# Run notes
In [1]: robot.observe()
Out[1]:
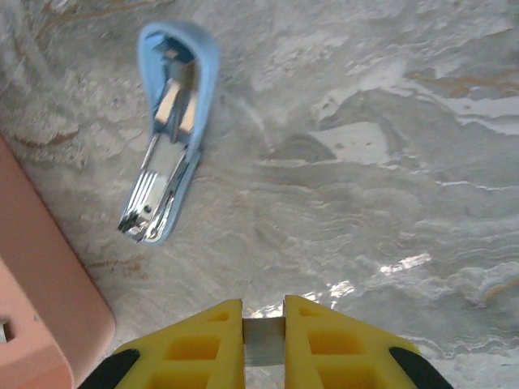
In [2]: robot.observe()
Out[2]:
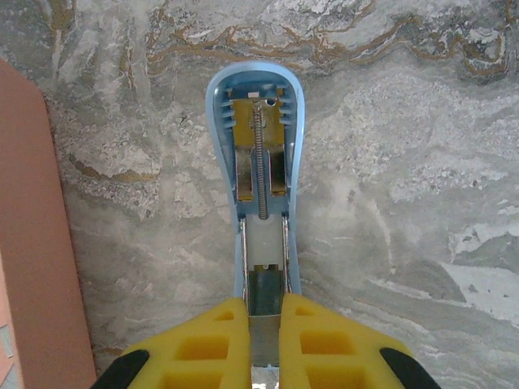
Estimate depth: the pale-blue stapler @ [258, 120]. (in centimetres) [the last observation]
9.7 cm.
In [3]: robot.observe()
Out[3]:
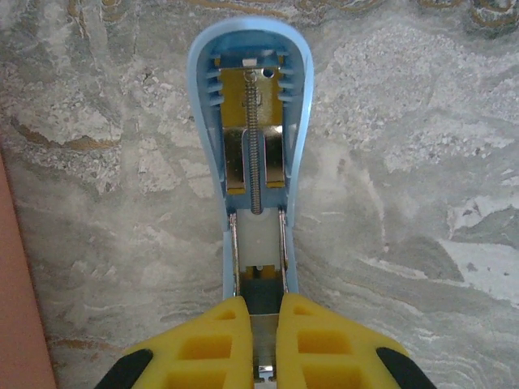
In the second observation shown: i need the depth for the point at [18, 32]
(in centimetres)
14.1 cm.
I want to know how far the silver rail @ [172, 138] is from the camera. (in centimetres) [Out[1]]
14.5 cm.
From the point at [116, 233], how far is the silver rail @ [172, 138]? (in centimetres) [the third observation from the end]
6.9 cm.
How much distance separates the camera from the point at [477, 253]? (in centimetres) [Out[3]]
11.5 cm.
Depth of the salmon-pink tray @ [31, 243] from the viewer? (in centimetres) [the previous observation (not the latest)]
10.4 cm.
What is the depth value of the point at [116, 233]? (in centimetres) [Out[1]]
17.5 cm.
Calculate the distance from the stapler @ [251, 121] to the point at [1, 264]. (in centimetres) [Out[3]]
9.1 cm.
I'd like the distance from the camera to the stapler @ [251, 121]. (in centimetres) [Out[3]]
8.6 cm.
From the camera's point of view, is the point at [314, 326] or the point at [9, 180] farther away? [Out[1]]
The point at [9, 180].
